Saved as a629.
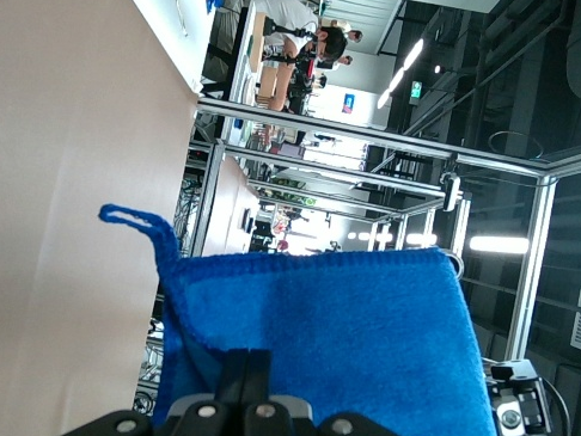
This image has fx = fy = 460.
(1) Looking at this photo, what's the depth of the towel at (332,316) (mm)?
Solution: 182
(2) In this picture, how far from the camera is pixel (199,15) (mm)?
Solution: 1353
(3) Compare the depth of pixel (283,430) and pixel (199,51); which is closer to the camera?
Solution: pixel (283,430)
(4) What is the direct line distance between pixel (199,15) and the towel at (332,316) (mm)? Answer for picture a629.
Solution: 1363
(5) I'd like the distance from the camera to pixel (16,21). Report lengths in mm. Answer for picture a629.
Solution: 576
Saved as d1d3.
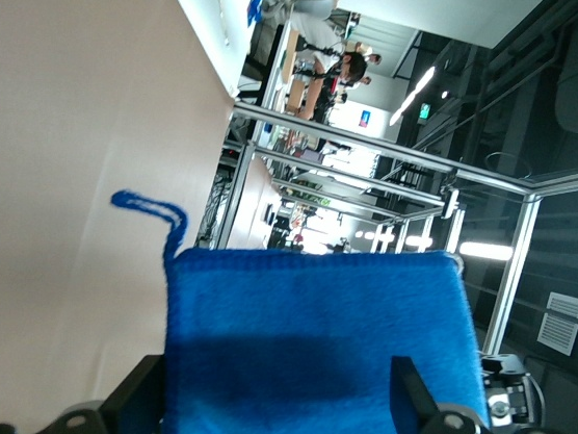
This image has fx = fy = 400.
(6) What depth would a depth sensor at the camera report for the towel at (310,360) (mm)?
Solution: 150
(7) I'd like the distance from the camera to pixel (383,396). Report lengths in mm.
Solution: 149
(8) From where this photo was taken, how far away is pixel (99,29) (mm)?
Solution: 641
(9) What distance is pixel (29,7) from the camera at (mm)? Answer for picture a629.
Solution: 595
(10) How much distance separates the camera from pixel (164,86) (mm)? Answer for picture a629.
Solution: 1191
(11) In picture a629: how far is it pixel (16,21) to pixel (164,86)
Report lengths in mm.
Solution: 621
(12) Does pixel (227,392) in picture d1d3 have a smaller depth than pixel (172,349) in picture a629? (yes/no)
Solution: Yes.
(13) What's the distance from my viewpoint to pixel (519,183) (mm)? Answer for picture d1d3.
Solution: 1344
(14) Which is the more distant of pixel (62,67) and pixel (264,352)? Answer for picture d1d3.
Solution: pixel (62,67)
